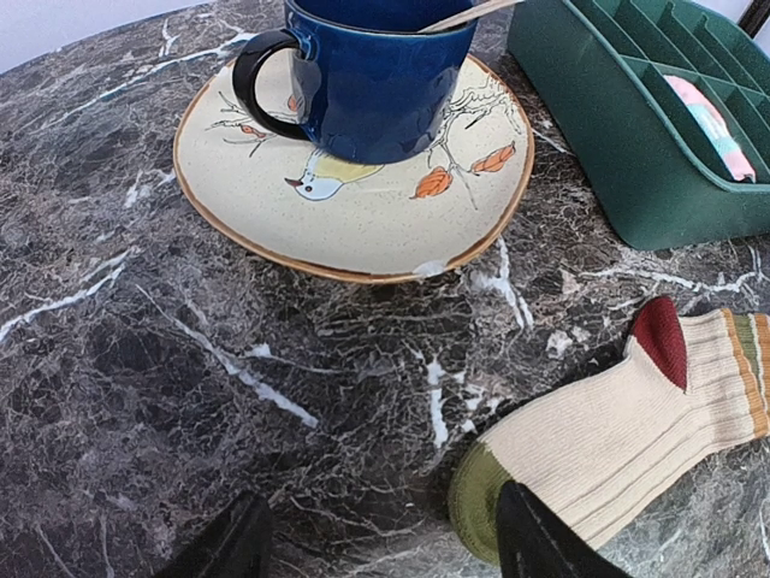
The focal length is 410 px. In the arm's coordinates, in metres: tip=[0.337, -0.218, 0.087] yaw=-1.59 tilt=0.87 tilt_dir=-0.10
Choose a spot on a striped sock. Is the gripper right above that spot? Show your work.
Striped sock: pixel (603, 444)
Going straight down, the gripper lands at: (366, 494)
Offset right in the picture ≈ 0.109 m
Offset up in the picture ≈ 0.012 m
Picture right, in the arm's axes = (cos(yaw), sin(yaw)) = (cos(-1.59), sin(-1.59)) = (-0.019, -1.000)
Picture up, in the arm's axes = (-sin(yaw), cos(yaw)) = (1.000, -0.019)
Move = offset right * picture right + offset up * picture up = 0.109 * (-0.019, -1.000) + 0.012 * (1.000, -0.019) = (0.010, -0.109) m
Target = tip + move = (0.337, -0.218) + (0.010, -0.109) = (0.347, -0.327) m
Distance to move = sqrt(0.010^2 + (-0.109)^2) = 0.109 m
Lined up (within 0.02 m)? 0.109 >= 0.02, so no
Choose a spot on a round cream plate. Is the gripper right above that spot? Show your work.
Round cream plate: pixel (325, 216)
Going straight down, the gripper lands at: (366, 494)
Offset right in the picture ≈ -0.020 m
Offset up in the picture ≈ 0.128 m
Picture right, in the arm's axes = (cos(yaw), sin(yaw)) = (cos(-1.59), sin(-1.59)) = (-0.019, -1.000)
Picture up, in the arm's axes = (-sin(yaw), cos(yaw)) = (1.000, -0.019)
Move = offset right * picture right + offset up * picture up = -0.020 * (-0.019, -1.000) + 0.128 * (1.000, -0.019) = (0.128, 0.018) m
Target = tip + move = (0.337, -0.218) + (0.128, 0.018) = (0.465, -0.200) m
Distance to move = sqrt(0.128^2 + 0.018^2) = 0.129 m
Lined up (within 0.02 m)? 0.129 >= 0.02, so no
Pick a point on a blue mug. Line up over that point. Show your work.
Blue mug: pixel (373, 81)
Going straight down, the gripper lands at: (366, 494)
Offset right in the picture ≈ -0.001 m
Offset up in the picture ≈ 0.154 m
Picture right, in the arm's axes = (cos(yaw), sin(yaw)) = (cos(-1.59), sin(-1.59)) = (-0.019, -1.000)
Picture up, in the arm's axes = (-sin(yaw), cos(yaw)) = (1.000, -0.019)
Move = offset right * picture right + offset up * picture up = -0.001 * (-0.019, -1.000) + 0.154 * (1.000, -0.019) = (0.154, -0.002) m
Target = tip + move = (0.337, -0.218) + (0.154, -0.002) = (0.491, -0.220) m
Distance to move = sqrt(0.154^2 + (-0.002)^2) = 0.154 m
Lined up before moving (within 0.02 m)? 0.154 >= 0.02, so no
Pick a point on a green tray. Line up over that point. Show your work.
Green tray: pixel (597, 57)
Going straight down, the gripper lands at: (366, 494)
Offset right in the picture ≈ 0.127 m
Offset up in the picture ≈ 0.205 m
Picture right, in the arm's axes = (cos(yaw), sin(yaw)) = (cos(-1.59), sin(-1.59)) = (-0.019, -1.000)
Picture up, in the arm's axes = (-sin(yaw), cos(yaw)) = (1.000, -0.019)
Move = offset right * picture right + offset up * picture up = 0.127 * (-0.019, -1.000) + 0.205 * (1.000, -0.019) = (0.203, -0.131) m
Target = tip + move = (0.337, -0.218) + (0.203, -0.131) = (0.540, -0.349) m
Distance to move = sqrt(0.203^2 + (-0.131)^2) = 0.242 m
Lined up before moving (within 0.02 m)? 0.242 >= 0.02, so no
